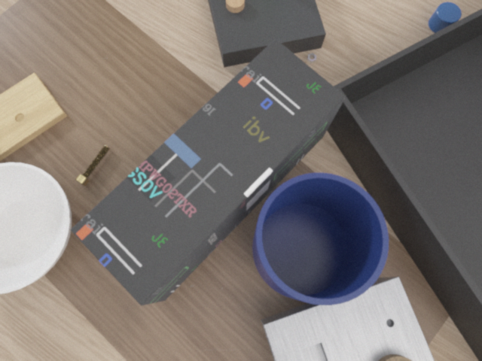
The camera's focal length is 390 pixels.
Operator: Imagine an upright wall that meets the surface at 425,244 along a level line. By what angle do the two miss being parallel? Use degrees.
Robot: 0 deg.
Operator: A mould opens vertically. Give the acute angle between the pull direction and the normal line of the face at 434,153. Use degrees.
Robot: 0 deg.
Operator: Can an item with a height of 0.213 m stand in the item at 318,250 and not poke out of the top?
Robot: No.
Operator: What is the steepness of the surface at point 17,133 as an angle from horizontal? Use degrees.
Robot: 0 deg.
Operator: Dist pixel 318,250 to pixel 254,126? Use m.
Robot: 0.147 m.
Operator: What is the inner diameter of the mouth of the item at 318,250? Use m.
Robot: 0.091 m.
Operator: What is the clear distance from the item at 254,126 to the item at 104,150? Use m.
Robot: 0.062 m.
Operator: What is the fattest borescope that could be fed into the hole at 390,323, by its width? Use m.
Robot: 0.007 m.
